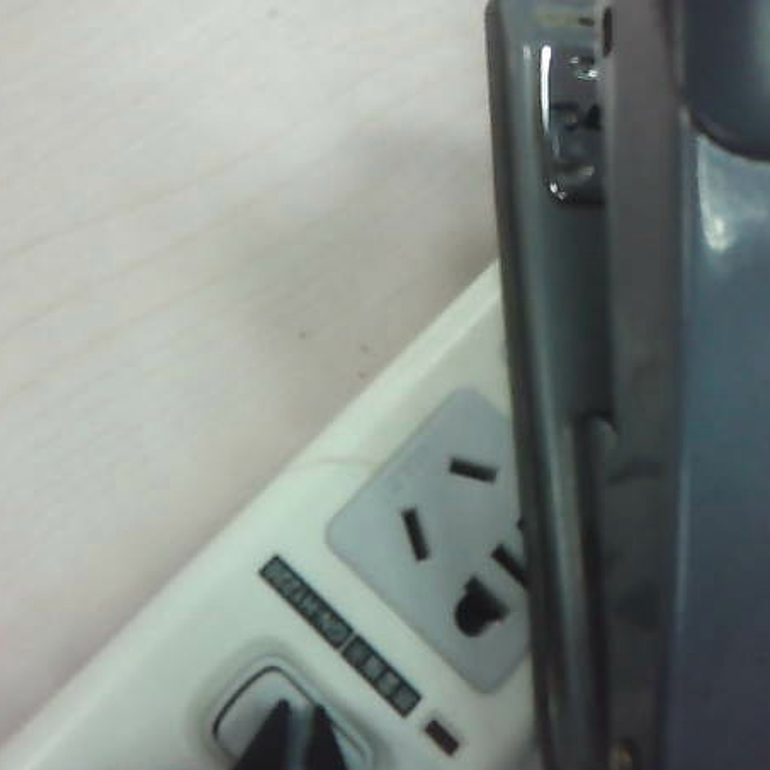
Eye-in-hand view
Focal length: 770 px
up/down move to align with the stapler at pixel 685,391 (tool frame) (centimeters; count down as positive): -4.0
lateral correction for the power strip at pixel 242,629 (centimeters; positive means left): 0.9
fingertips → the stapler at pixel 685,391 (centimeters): 6.0
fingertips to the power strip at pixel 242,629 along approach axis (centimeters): 1.5
